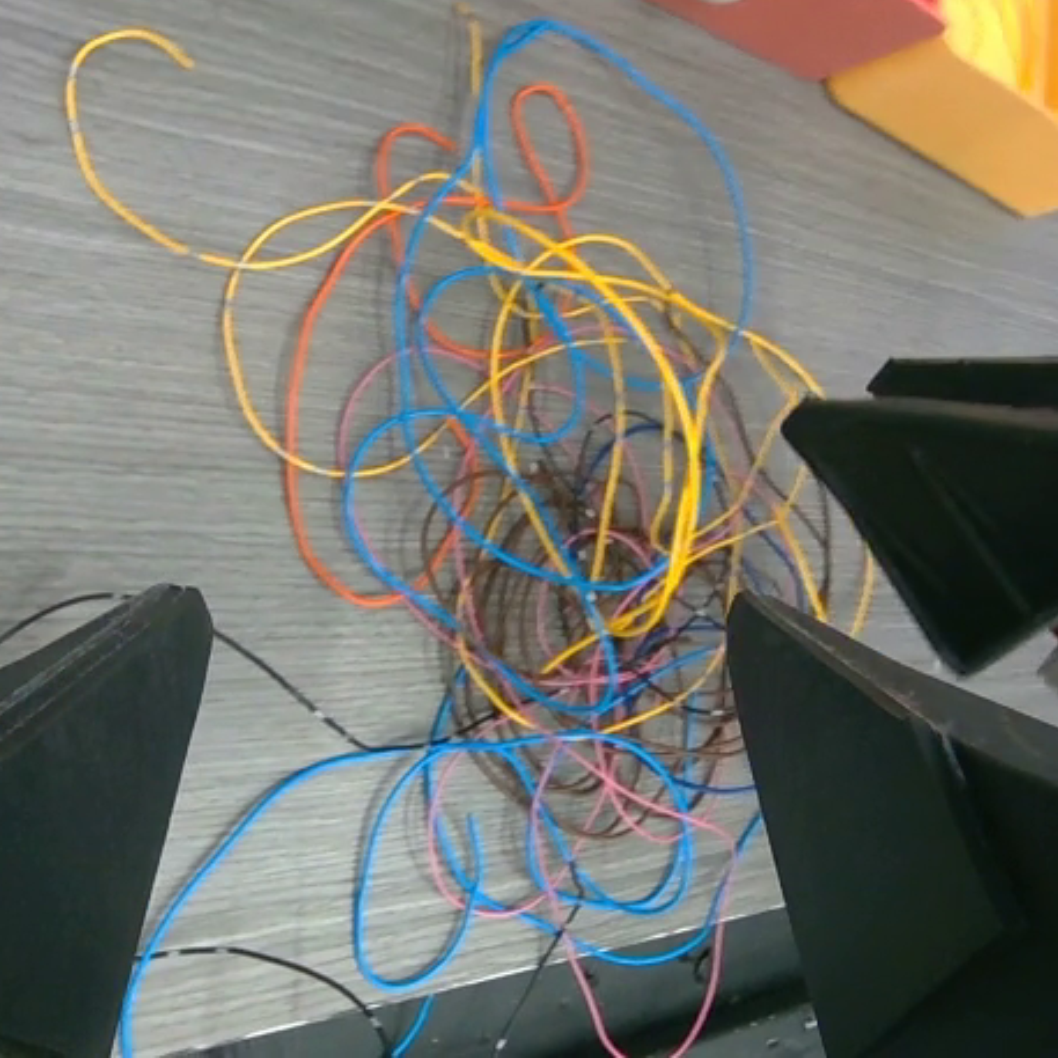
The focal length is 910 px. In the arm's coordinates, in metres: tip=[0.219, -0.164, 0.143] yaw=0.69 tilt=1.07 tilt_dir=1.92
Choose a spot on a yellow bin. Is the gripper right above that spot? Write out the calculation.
Yellow bin: pixel (975, 96)
Where the gripper would land: (230, 608)
Error right in the picture ≈ 0.300 m
Error up in the picture ≈ 0.218 m
Picture right, in the arm's axes = (cos(yaw), sin(yaw)) = (cos(0.69), sin(0.69)) = (0.771, 0.637)
Picture up, in the arm's axes = (-sin(yaw), cos(yaw)) = (-0.637, 0.771)
Move = error right * picture right + error up * picture up = 0.300 * (0.771, 0.637) + 0.218 * (-0.637, 0.771) = (0.092, 0.359) m
New position = tip + move = (0.219, -0.164) + (0.092, 0.359) = (0.311, 0.195) m
Distance to move = sqrt(0.092^2 + 0.359^2) = 0.371 m
Lined up (within 0.02 m)? 0.371 >= 0.02, so no
